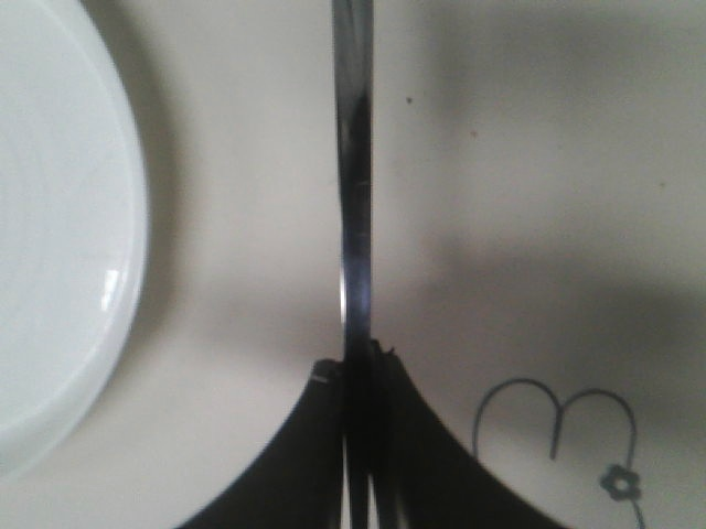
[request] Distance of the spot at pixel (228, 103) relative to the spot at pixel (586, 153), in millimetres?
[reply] ~108 millimetres
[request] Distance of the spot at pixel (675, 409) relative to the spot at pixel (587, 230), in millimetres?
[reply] ~60 millimetres
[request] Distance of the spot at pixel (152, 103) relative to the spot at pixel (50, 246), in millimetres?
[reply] ~55 millimetres
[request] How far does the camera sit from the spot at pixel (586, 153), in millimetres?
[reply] Estimated at 160 millimetres.
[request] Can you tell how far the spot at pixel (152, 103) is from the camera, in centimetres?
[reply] Around 16.8 centimetres.
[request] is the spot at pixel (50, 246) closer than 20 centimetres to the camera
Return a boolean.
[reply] true
